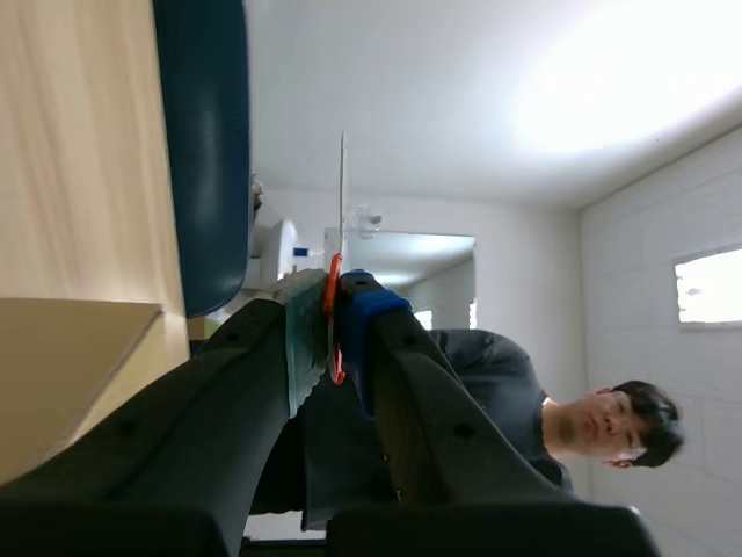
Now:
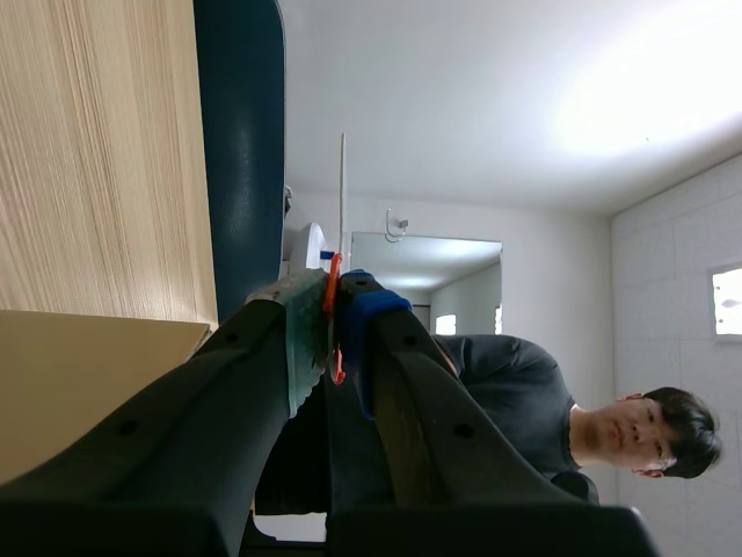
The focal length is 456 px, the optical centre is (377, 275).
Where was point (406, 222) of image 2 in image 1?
[379, 217]
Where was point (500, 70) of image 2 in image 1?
[469, 64]
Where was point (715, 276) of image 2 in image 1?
[678, 266]
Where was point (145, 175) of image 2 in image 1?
[98, 159]
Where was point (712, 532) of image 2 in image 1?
[679, 512]
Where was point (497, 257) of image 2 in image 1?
[471, 251]
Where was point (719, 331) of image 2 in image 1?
[683, 319]
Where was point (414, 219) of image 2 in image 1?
[387, 215]
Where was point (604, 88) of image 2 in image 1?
[571, 83]
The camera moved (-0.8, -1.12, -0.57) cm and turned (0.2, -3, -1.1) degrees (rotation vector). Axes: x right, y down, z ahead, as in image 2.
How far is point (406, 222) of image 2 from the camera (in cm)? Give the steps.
In image 1: (379, 217)
Lens distortion: small
Corrected for the turn = (379, 217) rotated by (-0.2, 3, 1.1) degrees = (404, 219)
Shift in y = 219 - 222 = -3 px, too small to triangulate
Estimated depth ~ 292.2 cm
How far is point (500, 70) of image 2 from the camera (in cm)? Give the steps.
In image 1: (469, 64)
Lens distortion: small
Corrected for the turn = (469, 64) rotated by (-0.2, 3, 1.1) degrees = (498, 65)
Shift in y = 65 - 70 = -5 px, too small to triangulate
Estimated depth ~ 161.3 cm
